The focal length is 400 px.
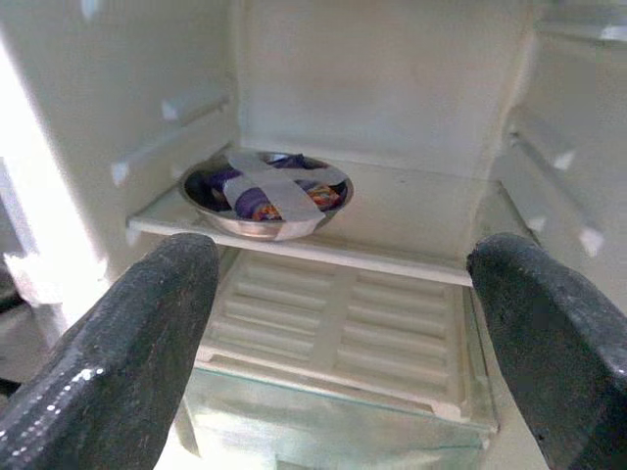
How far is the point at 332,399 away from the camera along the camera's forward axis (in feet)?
1.391

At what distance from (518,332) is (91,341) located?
7.9cm

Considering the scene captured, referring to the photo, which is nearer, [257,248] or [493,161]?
[257,248]

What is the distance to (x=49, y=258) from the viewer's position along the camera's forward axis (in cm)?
28.3

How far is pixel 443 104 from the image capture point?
47.9cm

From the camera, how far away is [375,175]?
0.549 meters

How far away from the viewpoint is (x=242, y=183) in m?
0.376

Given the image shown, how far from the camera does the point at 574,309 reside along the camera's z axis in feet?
0.216

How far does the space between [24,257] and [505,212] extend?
1.549ft

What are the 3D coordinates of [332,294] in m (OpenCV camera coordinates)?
(0.025, 0.084, 0.537)

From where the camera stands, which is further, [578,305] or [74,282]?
[74,282]

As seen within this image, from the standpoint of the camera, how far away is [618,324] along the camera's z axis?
0.206ft

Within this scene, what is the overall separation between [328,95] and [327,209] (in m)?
0.229

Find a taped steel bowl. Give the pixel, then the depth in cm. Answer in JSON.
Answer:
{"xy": [266, 197], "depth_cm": 35.3}

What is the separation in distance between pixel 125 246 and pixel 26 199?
0.347 ft

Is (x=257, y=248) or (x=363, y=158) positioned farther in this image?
(x=363, y=158)

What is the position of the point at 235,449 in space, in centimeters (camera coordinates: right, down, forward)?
(-10.8, 29.8, 53.6)

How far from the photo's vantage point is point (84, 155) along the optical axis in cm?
29.3
